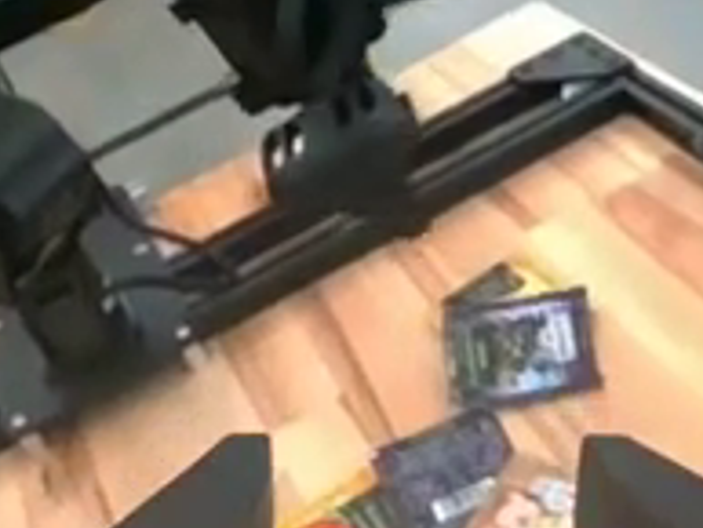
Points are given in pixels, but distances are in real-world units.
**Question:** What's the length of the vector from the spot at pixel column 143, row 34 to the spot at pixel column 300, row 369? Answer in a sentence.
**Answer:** The distance separating the spot at pixel column 143, row 34 and the spot at pixel column 300, row 369 is roughly 2.728 m.

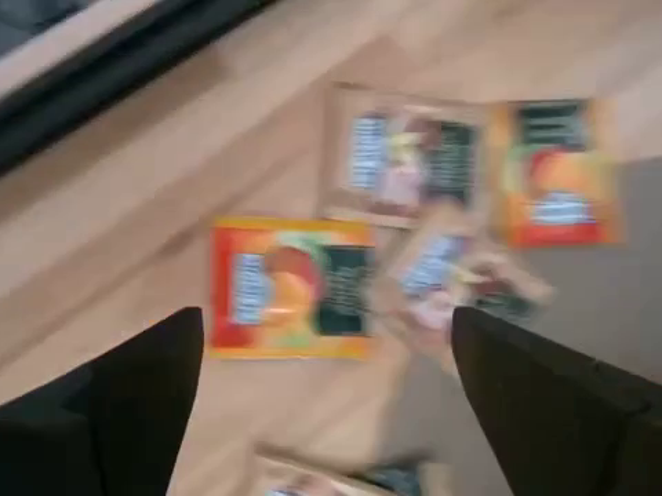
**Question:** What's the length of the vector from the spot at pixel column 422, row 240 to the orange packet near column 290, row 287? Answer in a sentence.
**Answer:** The distance separating the spot at pixel column 422, row 240 and the orange packet near column 290, row 287 is roughly 0.067 m.

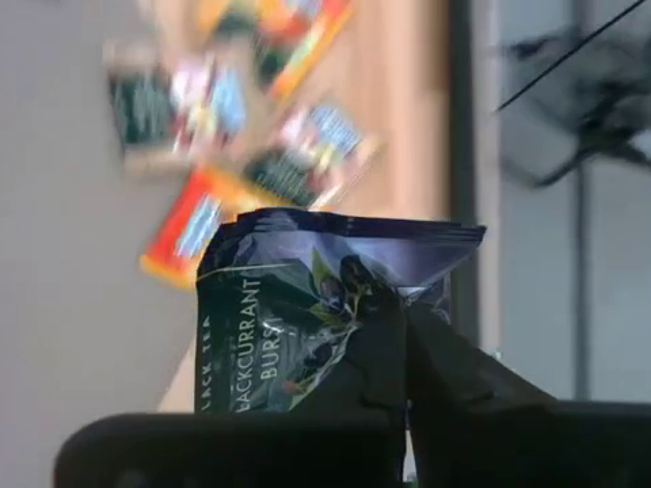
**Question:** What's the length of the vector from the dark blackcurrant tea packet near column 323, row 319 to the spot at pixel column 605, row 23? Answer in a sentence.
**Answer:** The distance separating the dark blackcurrant tea packet near column 323, row 319 and the spot at pixel column 605, row 23 is roughly 1.789 m.

